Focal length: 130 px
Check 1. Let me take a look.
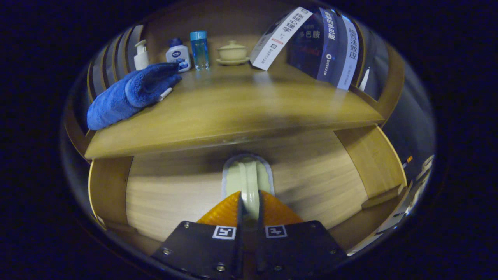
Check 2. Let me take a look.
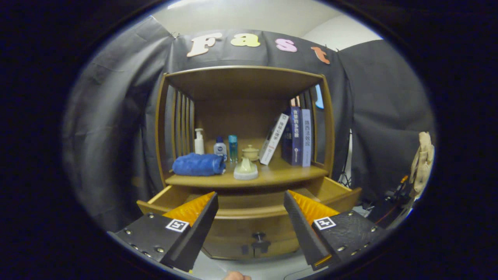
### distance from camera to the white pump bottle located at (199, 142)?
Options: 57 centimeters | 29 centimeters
57 centimeters

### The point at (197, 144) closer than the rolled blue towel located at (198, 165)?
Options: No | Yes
No

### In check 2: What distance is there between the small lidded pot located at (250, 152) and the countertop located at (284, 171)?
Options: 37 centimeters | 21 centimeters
21 centimeters

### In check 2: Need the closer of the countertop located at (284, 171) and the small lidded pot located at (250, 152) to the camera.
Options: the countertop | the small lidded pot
the countertop

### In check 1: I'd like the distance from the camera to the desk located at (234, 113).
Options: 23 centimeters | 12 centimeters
12 centimeters

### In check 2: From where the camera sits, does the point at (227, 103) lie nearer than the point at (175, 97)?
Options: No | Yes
No

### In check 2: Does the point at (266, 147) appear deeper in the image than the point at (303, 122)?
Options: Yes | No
Yes

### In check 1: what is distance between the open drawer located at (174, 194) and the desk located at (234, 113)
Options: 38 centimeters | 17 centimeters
17 centimeters

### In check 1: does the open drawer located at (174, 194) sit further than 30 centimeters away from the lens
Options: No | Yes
No

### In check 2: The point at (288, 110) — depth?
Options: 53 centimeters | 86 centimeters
53 centimeters

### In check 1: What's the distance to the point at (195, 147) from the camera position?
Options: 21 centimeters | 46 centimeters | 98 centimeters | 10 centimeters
10 centimeters

